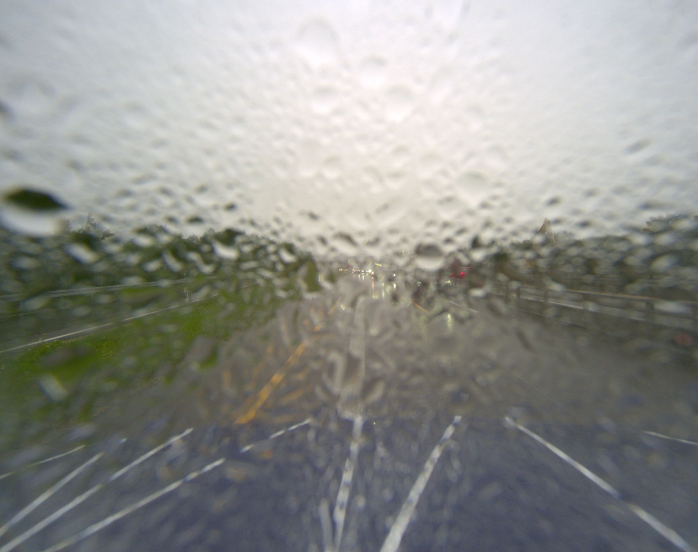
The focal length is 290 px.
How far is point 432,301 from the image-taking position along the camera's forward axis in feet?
46.0

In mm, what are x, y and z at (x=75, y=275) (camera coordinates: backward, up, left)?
(-20824, 38, 18941)

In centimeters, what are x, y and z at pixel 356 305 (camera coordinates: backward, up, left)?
(-1269, -131, -36)

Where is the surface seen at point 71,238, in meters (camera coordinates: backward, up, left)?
(-20.62, 2.54, 19.06)

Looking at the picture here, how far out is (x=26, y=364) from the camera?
5.55 m

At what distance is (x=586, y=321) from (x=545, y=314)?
1.45m

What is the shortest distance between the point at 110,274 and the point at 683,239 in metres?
59.9

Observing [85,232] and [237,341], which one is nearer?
[237,341]

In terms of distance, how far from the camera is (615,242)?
43.5 m

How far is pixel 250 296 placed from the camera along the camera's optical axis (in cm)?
1891

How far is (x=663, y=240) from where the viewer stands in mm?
34926

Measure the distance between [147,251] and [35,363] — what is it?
97.3 ft

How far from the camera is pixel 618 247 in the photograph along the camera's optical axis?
40825mm

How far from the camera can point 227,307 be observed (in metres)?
14.0

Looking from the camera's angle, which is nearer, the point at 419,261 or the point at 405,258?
the point at 419,261

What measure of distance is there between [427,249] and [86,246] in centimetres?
5058

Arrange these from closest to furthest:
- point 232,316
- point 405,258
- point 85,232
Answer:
point 232,316 → point 85,232 → point 405,258

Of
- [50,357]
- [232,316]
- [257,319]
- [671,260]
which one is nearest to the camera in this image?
[50,357]

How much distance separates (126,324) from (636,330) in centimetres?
1373

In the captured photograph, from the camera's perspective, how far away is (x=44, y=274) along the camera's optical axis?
59.4ft

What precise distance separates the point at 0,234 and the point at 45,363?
1802 centimetres

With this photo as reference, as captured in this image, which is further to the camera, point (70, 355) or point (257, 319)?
point (257, 319)

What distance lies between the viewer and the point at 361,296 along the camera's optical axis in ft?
54.7
